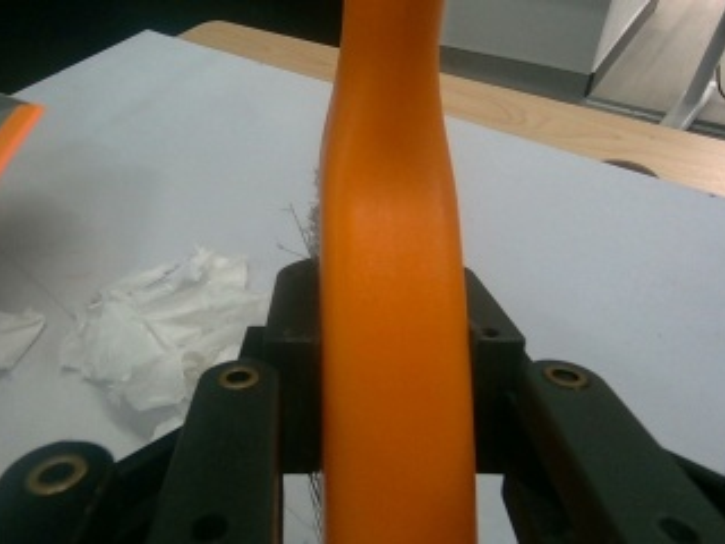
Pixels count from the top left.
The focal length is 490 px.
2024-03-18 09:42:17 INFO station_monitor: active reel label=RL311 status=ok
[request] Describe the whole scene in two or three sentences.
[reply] A black gripper holds a smooth orange object upright in the middle of the view, above a pale work surface with a light wood edge. Crumpled white paper or tissue lies to the left, and some dark bristles or hairs show behind the orange object. Part of a grey and orange item enters at the left edge, and a floor is visible at the top right.
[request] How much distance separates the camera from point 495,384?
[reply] about 80 millimeters
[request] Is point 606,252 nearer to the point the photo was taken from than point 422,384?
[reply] nope
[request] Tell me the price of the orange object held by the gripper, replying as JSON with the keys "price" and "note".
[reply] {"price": null, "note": "The photo doesn't show what the orange object cost, so I can't tell."}
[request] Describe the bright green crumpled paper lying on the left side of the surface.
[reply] The crumpled paper on the left is white, not bright green.
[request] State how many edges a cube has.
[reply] A cube has 12 edges.
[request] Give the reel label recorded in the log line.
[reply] The reel label recorded is RL311.
